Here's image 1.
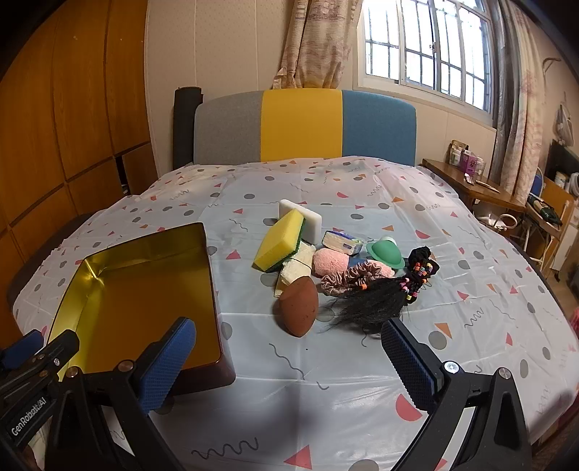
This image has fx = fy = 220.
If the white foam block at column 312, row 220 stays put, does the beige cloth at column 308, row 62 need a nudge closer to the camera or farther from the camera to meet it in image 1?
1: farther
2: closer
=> 2
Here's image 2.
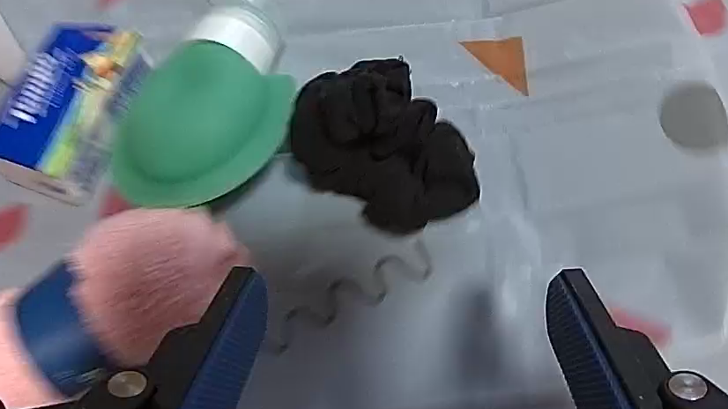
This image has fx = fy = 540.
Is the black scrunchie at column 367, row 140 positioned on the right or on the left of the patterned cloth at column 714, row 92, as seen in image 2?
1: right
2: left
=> 2
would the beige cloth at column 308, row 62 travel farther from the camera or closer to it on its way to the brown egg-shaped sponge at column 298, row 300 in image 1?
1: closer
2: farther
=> 1
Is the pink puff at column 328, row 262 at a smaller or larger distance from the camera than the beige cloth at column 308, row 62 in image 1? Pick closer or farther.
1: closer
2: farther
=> 1
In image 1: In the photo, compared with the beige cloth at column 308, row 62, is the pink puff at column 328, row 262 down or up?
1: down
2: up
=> 1
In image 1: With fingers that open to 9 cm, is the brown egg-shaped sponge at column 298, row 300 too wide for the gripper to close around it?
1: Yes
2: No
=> 2
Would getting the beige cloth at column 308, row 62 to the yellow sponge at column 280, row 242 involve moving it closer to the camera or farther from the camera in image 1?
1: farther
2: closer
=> 2
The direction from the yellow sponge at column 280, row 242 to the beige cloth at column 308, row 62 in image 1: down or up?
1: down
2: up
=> 2
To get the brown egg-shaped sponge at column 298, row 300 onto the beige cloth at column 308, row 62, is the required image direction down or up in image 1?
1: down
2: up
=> 2
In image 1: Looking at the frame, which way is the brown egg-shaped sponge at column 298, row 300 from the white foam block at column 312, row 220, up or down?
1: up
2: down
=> 2
